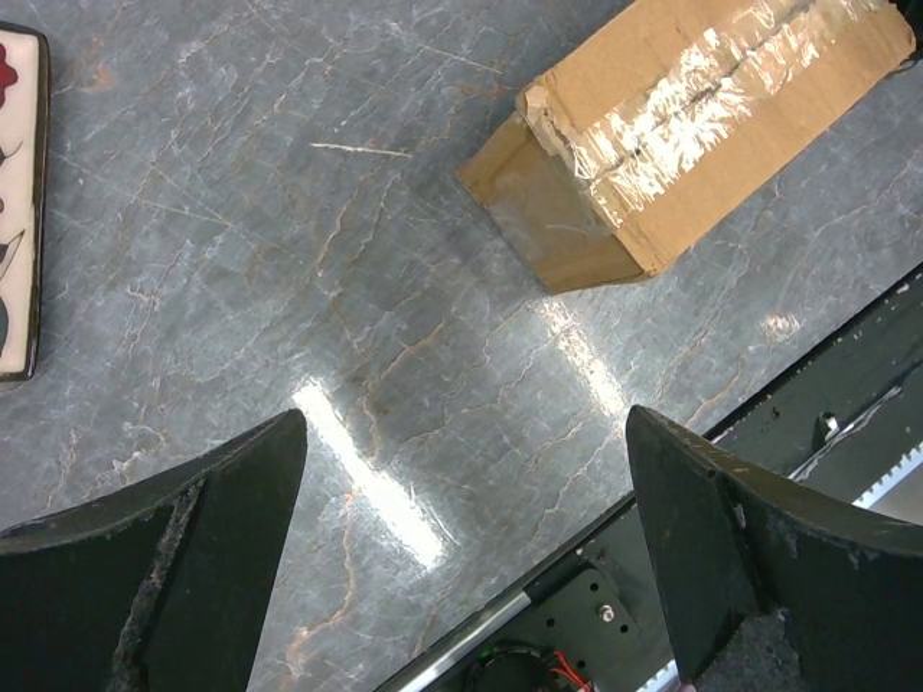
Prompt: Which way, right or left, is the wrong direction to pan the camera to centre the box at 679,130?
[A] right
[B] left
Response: B

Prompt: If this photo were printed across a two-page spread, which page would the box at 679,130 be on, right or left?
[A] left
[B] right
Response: B

